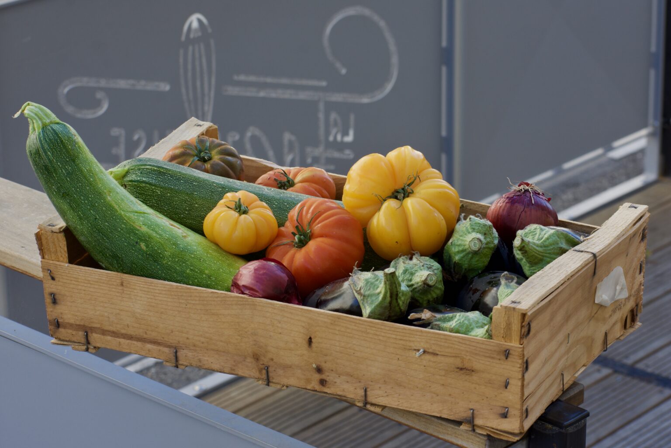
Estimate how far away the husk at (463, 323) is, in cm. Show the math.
Endpoints: (432, 319), (490, 329)
Actual size ~ 5.3 cm
Size in pixels = sqrt((490 - 432)**2 + (329 - 319)**2) = 59 px
Focal length ~ 2290 px
Depth = focal length * actual size / size in pixels = 2290 * 5.3 / 59 = 205.7 cm
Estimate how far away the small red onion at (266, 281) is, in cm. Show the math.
Endpoints: (230, 287), (301, 300)
Actual size ~ 6.7 cm
Size in pixels = sqrt((301 - 230)**2 + (300 - 287)**2) = 72 px
Depth = focal length * actual size / size in pixels = 2290 * 6.7 / 72 = 213.1 cm
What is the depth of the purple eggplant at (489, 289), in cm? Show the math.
Endpoints: (457, 305), (525, 279)
Actual size ~ 6.7 cm
Size in pixels = sqrt((525 - 457)**2 + (305 - 279)**2) = 73 px
Depth = focal length * actual size / size in pixels = 2290 * 6.7 / 73 = 210.2 cm
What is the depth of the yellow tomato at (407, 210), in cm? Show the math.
Endpoints: (369, 154), (434, 253)
Actual size ~ 11.1 cm
Size in pixels = sqrt((434 - 369)**2 + (253 - 154)**2) = 118 px
Depth = focal length * actual size / size in pixels = 2290 * 11.1 / 118 = 215.4 cm
